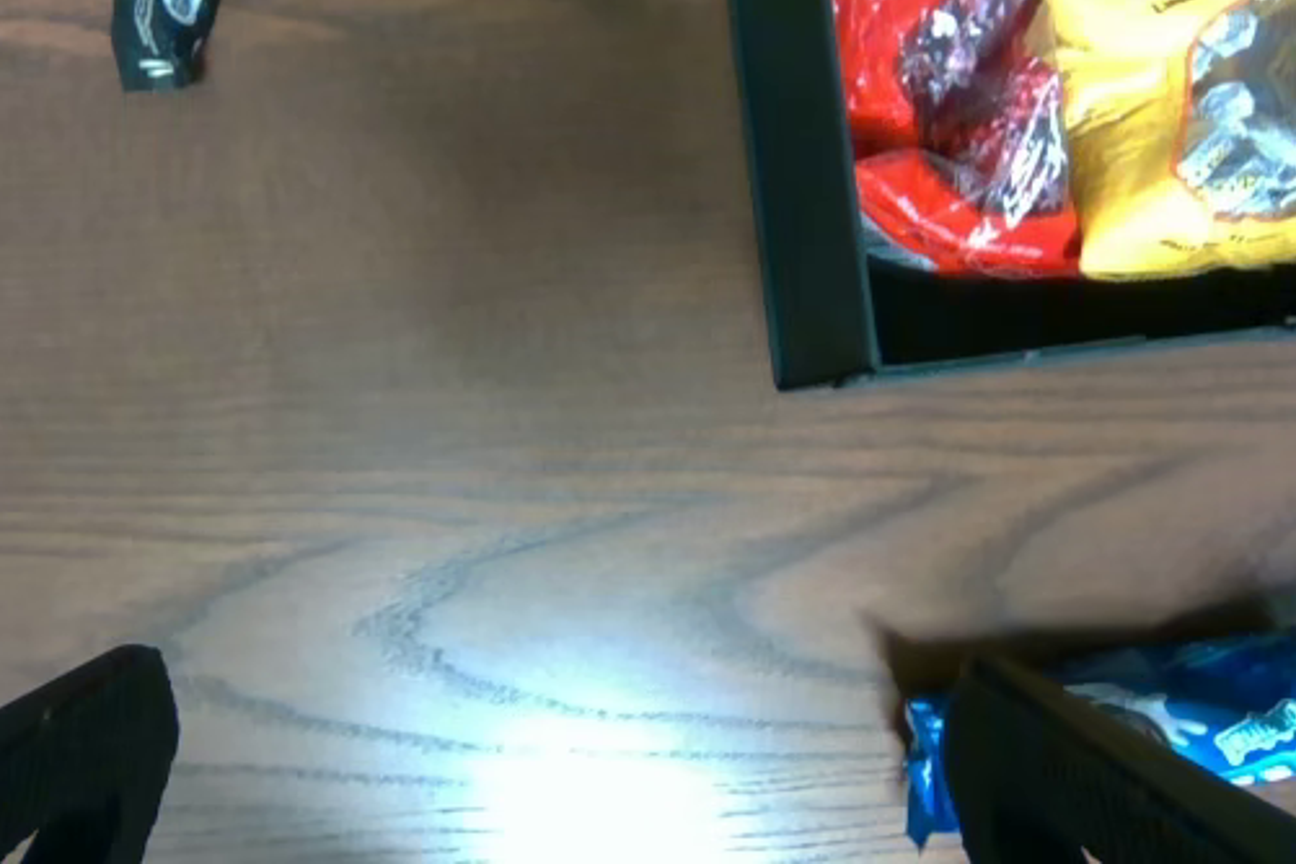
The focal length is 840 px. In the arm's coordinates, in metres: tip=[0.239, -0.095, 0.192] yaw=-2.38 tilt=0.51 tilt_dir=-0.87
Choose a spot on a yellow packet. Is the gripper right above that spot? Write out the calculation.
Yellow packet: at (1198, 19)
Spot straight below the gripper: (528, 527)
Error right in the image ≈ 0.189 m
Error up in the image ≈ 0.153 m
Image right, in the arm's axes = (cos(yaw), sin(yaw)) = (cos(-2.38), sin(-2.38)) = (-0.724, -0.690)
Image up, in the arm's axes = (-sin(yaw), cos(yaw)) = (0.690, -0.724)
Move = error right · image right + error up · image up = 0.189 · (-0.724, -0.690) + 0.153 · (0.690, -0.724) = (-0.031, -0.241) m
Goal = tip + move = (0.239, -0.095) + (-0.031, -0.241) = (0.208, -0.336) m
Length of the move = √((-0.031)² + (-0.241)²) = 0.243 m
Lined up (within 0.02 m)? 0.243 ≥ 0.02, so no
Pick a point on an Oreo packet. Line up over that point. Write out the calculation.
Oreo packet: at (169, 60)
Spot straight below the gripper: (528, 527)
Error right in the image ≈ -0.125 m
Error up in the image ≈ 0.158 m
Image right, in the arm's axes = (cos(yaw), sin(yaw)) = (cos(-2.38), sin(-2.38)) = (-0.724, -0.690)
Image up, in the arm's axes = (-sin(yaw), cos(yaw)) = (0.690, -0.724)
Move = error right · image right + error up · image up = -0.125 · (-0.724, -0.690) + 0.158 · (0.690, -0.724) = (0.200, -0.028) m
Goal = tip + move = (0.239, -0.095) + (0.200, -0.028) = (0.439, -0.123) m
Length of the move = √(0.200² + (-0.028)²) = 0.202 m
Lined up already (within 0.02 m)? 0.202 ≥ 0.02, so no
